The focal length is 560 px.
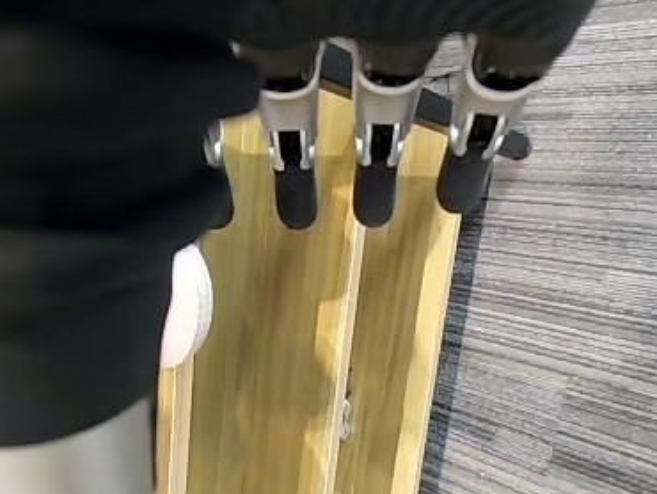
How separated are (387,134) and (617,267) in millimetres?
552

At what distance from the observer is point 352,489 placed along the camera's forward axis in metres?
0.681

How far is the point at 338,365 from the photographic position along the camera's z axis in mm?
493

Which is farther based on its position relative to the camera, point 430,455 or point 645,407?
point 430,455

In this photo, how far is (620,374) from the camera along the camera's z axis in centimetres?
61.7

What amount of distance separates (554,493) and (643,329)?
210 millimetres

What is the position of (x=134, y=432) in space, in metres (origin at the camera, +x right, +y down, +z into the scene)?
(-0.021, 0.020, 0.057)

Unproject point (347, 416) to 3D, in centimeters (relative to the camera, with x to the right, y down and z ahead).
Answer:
(2.4, 21.1, 67.9)

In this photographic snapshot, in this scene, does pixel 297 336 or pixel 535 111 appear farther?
pixel 535 111

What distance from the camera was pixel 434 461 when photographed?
73.6 cm

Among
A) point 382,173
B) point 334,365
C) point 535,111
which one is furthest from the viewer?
point 535,111

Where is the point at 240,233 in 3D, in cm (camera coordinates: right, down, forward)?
(-8.3, -1.3, 52.9)

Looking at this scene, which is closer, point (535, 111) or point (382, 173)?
point (382, 173)

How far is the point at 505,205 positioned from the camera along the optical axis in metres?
0.700

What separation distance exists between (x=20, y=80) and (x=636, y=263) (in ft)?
2.195

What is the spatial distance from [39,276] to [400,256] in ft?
2.034

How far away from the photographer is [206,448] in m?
0.574

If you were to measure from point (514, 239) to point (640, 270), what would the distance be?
0.132 meters

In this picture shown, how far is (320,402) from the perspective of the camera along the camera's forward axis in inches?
19.81

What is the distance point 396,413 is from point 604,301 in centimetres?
25.3

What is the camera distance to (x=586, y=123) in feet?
2.139

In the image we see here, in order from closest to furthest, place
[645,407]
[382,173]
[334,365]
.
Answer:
[382,173] → [334,365] → [645,407]

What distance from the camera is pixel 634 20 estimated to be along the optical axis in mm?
630
